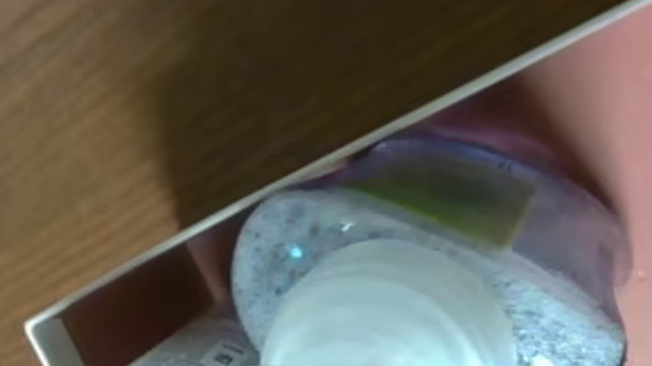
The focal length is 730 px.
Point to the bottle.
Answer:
(443, 283)

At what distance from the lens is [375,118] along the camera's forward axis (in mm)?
242

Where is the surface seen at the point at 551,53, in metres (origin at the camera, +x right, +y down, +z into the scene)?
(0.064, -0.037, 0.222)

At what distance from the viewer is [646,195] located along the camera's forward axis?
0.22m

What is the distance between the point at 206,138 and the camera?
0.853 feet

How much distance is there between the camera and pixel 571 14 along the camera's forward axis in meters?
0.22

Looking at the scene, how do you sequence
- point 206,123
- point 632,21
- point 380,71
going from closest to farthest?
point 632,21 < point 380,71 < point 206,123

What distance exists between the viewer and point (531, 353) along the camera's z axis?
0.13 metres

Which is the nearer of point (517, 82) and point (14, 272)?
point (517, 82)

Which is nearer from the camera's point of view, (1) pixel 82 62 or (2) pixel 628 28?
(2) pixel 628 28

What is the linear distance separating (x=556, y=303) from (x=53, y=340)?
125mm

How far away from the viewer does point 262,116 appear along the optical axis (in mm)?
253

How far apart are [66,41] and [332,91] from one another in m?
0.10

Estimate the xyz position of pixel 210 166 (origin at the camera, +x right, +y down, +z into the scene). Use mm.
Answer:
(-41, -6, 261)

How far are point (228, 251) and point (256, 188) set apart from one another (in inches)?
1.01

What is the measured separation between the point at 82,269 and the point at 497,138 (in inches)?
6.57

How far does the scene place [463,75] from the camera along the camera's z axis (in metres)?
0.23

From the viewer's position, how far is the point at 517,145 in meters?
0.23
